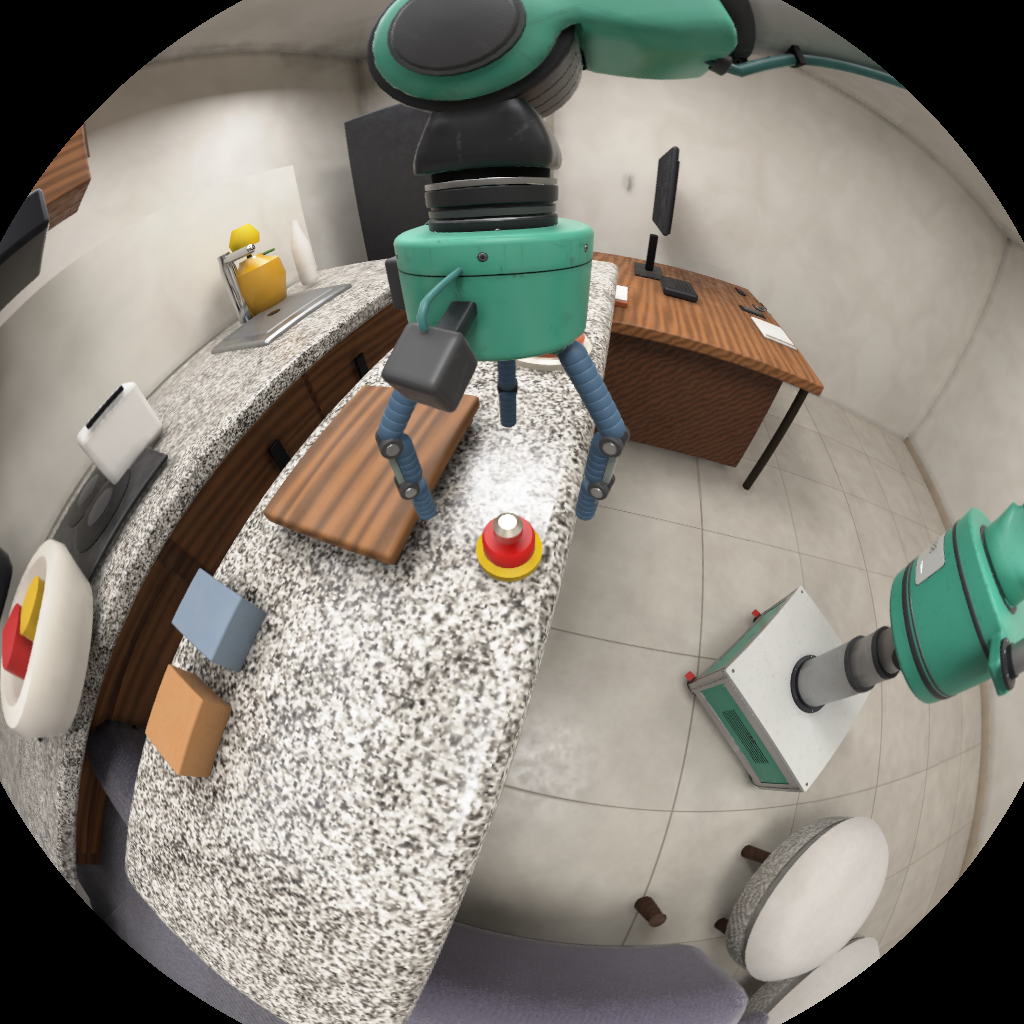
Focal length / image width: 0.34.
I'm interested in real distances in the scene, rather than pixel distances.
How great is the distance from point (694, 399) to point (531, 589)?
1.457 meters

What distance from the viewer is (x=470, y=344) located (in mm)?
143

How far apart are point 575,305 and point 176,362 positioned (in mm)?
1673

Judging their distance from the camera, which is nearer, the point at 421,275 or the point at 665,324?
the point at 421,275

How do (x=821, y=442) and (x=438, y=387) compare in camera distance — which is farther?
(x=821, y=442)

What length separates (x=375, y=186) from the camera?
4.240 feet

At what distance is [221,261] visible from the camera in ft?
2.417

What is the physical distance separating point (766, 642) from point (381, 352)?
1.897 m

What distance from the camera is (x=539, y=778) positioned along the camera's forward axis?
0.909 m

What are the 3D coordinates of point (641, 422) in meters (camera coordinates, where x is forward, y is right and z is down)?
(1.597, 0.637, -0.440)

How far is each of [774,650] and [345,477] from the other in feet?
3.934

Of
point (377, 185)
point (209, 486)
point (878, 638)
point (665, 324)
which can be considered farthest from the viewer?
point (377, 185)

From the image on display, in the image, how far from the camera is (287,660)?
28.9 centimetres

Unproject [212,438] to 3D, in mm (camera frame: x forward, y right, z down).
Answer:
(552, -654, -161)

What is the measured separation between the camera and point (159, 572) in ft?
1.941

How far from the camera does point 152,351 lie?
73.0cm

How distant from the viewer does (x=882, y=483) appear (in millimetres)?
1612

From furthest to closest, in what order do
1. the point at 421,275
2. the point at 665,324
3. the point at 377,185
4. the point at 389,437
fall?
the point at 377,185
the point at 665,324
the point at 389,437
the point at 421,275

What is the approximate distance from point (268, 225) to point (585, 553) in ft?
7.235

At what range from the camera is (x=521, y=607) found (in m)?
0.327

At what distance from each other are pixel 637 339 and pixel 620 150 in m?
1.710

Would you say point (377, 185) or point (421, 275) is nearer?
point (421, 275)

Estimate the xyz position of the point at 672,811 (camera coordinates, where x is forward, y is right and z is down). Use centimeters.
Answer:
(78.8, 54.8, 102.3)
